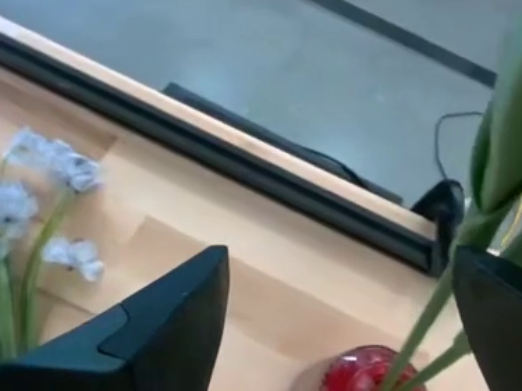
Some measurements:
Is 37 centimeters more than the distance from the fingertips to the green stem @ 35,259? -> yes
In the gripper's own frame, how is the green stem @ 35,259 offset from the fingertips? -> 18.5 centimeters left / 8.5 centimeters down / 15.7 centimeters forward
